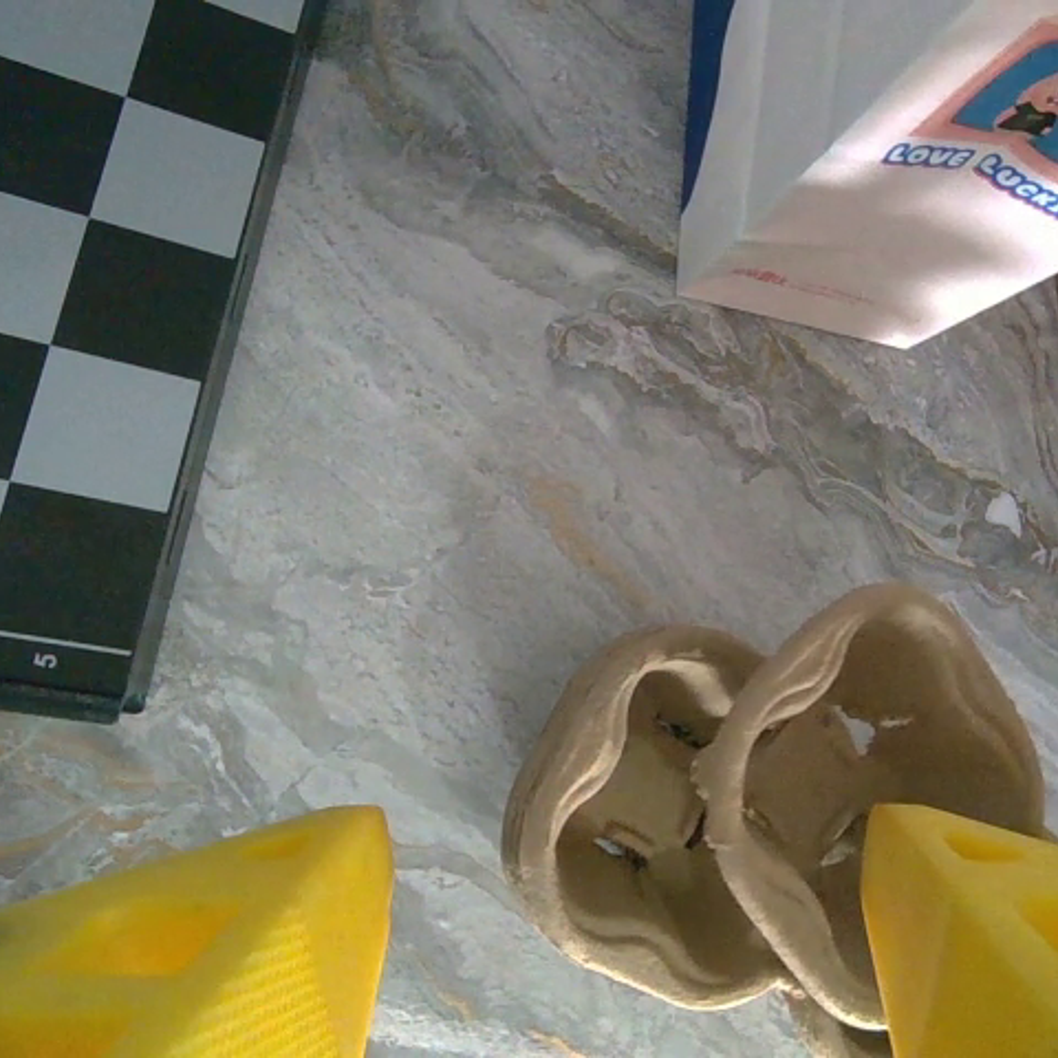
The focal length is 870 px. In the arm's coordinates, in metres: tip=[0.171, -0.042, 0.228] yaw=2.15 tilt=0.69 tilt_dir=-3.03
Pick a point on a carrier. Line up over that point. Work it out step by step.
Carrier: at (671, 730)
Where the gripper would land: (405, 730)
Error right in the image ≈ 0.089 m
Error up in the image ≈ -0.001 m
Image right, in the arm's axes = (cos(yaw), sin(yaw)) = (cos(2.15), sin(2.15)) = (-0.547, 0.837)
Image up, in the arm's axes = (-sin(yaw), cos(yaw)) = (-0.837, -0.547)
Move = error right * image right + error up * image up = 0.089 * (-0.547, 0.837) + (-0.001) * (-0.837, -0.547) = (-0.048, 0.075) m
New position = tip + move = (0.171, -0.042) + (-0.048, 0.075) = (0.123, 0.033) m
Length of the move = sqrt((-0.048)^2 + 0.075^2) = 0.089 m
Lined up already (within 0.02 m)? 0.089 >= 0.02, so no
